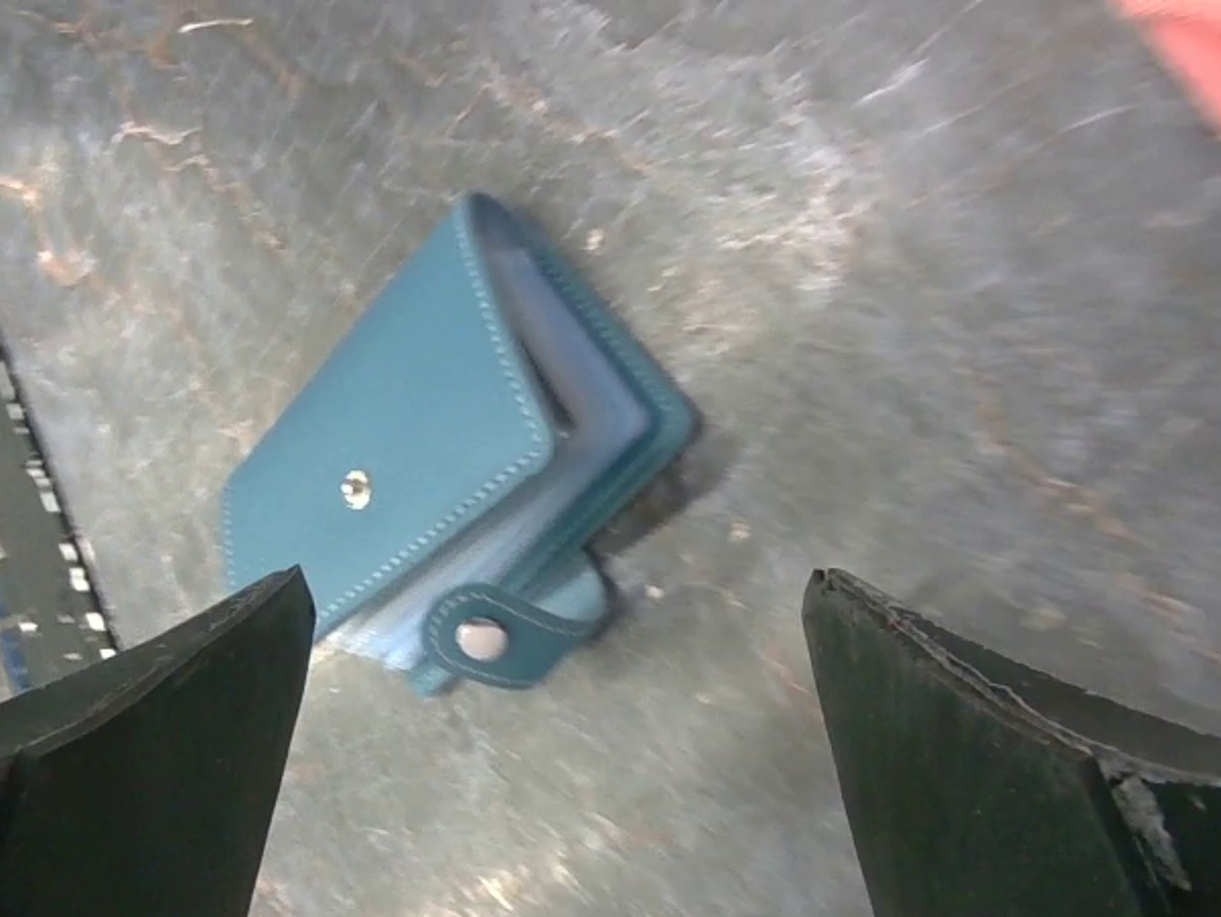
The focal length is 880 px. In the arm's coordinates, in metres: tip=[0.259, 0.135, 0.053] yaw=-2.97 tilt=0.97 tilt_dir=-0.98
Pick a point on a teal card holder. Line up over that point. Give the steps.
Teal card holder: at (489, 416)
Spot straight below the gripper: (673, 560)
Gap right in the image ≈ -0.021 m
Gap up in the image ≈ 0.030 m
Image right, in the arm's axes = (cos(yaw), sin(yaw)) = (cos(-2.97), sin(-2.97)) = (-0.985, -0.171)
Image up, in the arm's axes = (-sin(yaw), cos(yaw)) = (0.171, -0.985)
Move = gap right · image right + gap up · image up = -0.021 · (-0.985, -0.171) + 0.030 · (0.171, -0.985) = (0.026, -0.026) m
Goal = tip + move = (0.259, 0.135) + (0.026, -0.026) = (0.285, 0.109) m
Distance to move = √(0.026² + (-0.026)²) = 0.037 m
Already lined up (within 0.02 m)? 0.037 ≥ 0.02, so no
